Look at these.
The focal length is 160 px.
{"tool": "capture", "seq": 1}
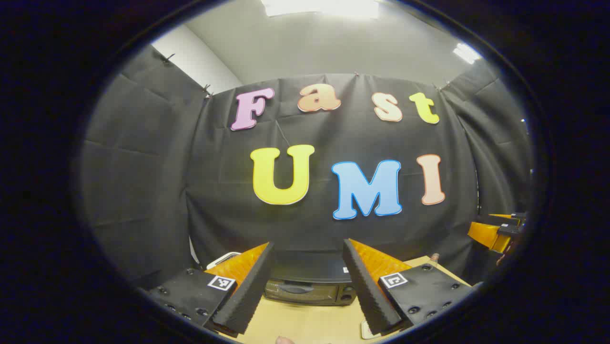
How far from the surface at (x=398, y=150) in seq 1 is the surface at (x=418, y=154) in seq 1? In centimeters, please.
Roughly 13.4 cm.
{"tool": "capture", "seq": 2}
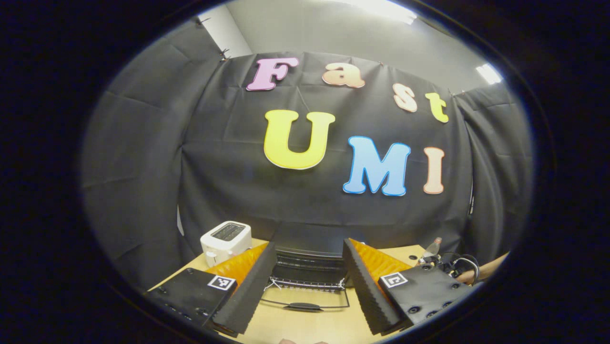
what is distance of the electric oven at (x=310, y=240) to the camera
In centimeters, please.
Roughly 46.3 cm.
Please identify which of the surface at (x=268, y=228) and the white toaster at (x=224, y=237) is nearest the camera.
The white toaster at (x=224, y=237).
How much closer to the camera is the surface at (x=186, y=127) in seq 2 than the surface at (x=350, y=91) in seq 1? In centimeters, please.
13.6 cm.
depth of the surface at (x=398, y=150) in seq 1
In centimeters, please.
Roughly 69.2 cm.
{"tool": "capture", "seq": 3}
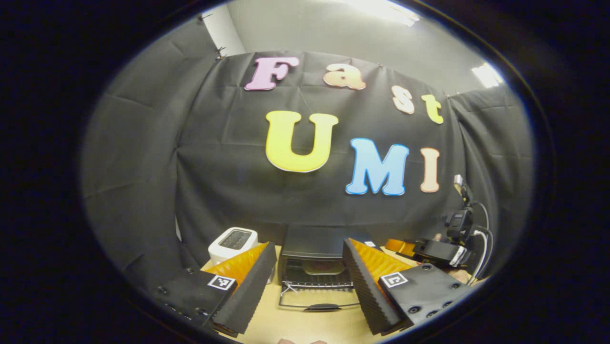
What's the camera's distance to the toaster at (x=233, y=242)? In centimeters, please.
Roughly 43.9 cm.
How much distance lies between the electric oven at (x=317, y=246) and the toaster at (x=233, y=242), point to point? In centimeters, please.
Roughly 29.1 cm.
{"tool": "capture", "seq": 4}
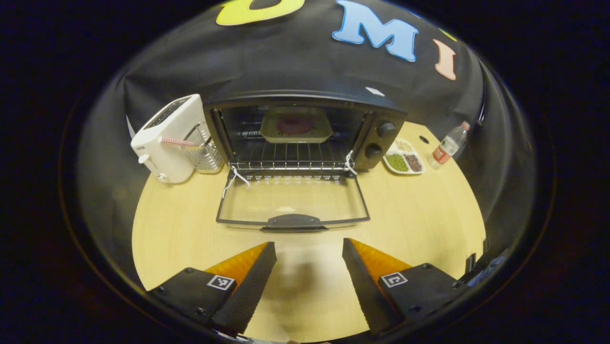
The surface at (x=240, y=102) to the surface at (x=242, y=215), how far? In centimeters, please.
Roughly 22.3 cm.
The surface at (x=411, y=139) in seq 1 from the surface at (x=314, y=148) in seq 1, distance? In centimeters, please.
Roughly 55.5 cm.
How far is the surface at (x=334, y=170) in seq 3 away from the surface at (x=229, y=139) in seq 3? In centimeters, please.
Roughly 54.4 cm.
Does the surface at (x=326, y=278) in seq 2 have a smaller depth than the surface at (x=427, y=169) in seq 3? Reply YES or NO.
YES.
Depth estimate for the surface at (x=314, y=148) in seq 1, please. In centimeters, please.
Roughly 76.0 cm.
